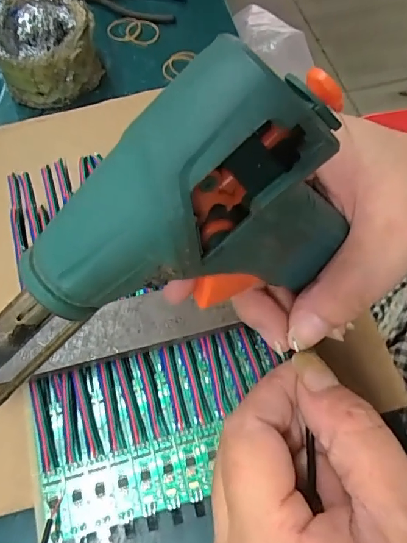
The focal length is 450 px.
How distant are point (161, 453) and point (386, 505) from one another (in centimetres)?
13.6

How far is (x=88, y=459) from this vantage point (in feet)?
0.798

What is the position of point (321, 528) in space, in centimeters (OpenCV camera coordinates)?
(3.1, 6.8, 12.8)

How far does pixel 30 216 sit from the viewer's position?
29.4 centimetres

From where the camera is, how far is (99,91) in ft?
1.269

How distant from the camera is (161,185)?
108mm

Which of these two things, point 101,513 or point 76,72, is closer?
point 101,513

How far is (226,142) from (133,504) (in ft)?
0.663

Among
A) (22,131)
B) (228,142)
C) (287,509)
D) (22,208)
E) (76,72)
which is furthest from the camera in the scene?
(76,72)

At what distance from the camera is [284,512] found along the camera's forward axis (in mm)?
129

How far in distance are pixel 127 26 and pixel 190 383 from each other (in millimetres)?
352

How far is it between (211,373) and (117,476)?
2.84 inches

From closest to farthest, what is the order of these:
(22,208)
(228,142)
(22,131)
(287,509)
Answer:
(228,142) < (287,509) < (22,208) < (22,131)

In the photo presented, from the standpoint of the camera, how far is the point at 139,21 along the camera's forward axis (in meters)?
0.418

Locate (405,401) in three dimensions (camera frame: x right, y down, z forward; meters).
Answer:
(0.109, 0.069, 0.255)

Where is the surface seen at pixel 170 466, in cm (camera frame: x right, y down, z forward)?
(-1.8, 10.1, 24.2)

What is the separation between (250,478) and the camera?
0.446 ft

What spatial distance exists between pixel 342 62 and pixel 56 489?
4.873ft

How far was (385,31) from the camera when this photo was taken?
1.517 meters

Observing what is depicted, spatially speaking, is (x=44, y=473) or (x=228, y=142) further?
(x=44, y=473)

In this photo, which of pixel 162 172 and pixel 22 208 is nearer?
pixel 162 172

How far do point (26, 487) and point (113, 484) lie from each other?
0.047 m

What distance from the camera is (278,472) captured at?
0.137m
